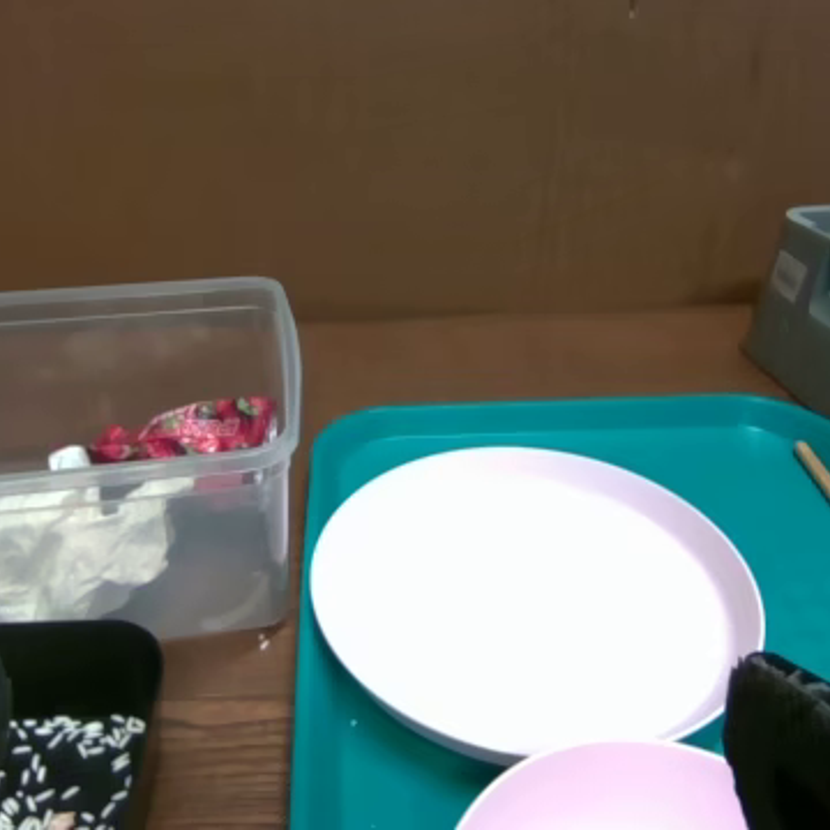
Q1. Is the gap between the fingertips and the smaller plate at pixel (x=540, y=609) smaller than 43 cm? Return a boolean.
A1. True

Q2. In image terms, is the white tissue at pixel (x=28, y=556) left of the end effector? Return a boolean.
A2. True

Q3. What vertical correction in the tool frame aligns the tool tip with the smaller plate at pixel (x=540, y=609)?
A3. The up/down offset of the smaller plate at pixel (x=540, y=609) from the tool axis, in the gripper's own frame, is 14.6 cm down.

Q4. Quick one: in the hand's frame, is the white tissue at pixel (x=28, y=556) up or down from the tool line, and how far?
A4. In the gripper frame, the vertical correction needed to align with the white tissue at pixel (x=28, y=556) is 9.7 cm down.

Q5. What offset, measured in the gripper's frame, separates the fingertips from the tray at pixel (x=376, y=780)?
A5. It's 0.3 cm right, 15.9 cm down and 11.0 cm forward.

